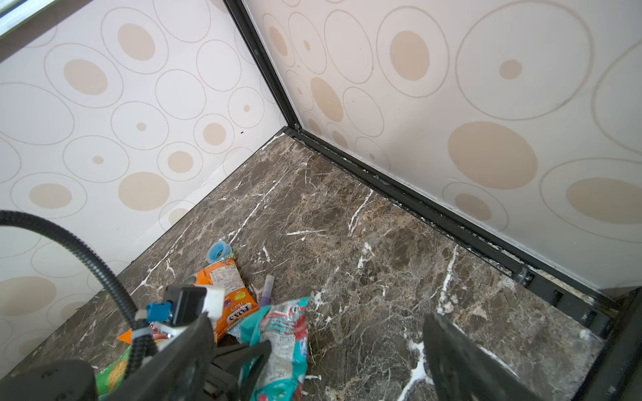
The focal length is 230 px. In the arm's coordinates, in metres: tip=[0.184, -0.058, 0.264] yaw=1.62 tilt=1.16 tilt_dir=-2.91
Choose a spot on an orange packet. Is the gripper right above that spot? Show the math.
Orange packet: at (239, 305)
Where the gripper would land: (395, 362)
Gap right in the image ~ -0.234 m
Gap up in the image ~ 0.080 m
Image right, in the arm's axes = (cos(yaw), sin(yaw)) = (cos(1.62), sin(1.62)) = (-0.049, 0.999)
Image up, in the arm's axes = (-sin(yaw), cos(yaw)) = (-0.999, -0.049)
Move = gap right * image right + gap up * image up = -0.234 * (-0.049, 0.999) + 0.080 * (-0.999, -0.049) = (-0.068, -0.238) m
Target = tip + move = (0.184, -0.058) + (-0.068, -0.238) = (0.116, -0.296) m
Length of the move = sqrt((-0.068)**2 + (-0.238)**2) = 0.248 m
Lined up (within 0.02 m)? 0.248 >= 0.02, so no
